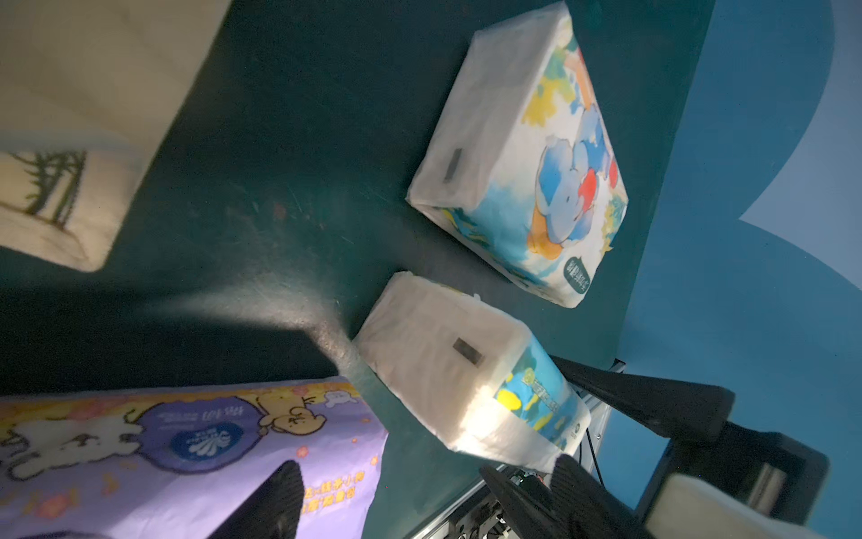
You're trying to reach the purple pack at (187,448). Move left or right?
left
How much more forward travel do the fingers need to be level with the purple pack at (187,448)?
0.006 meters
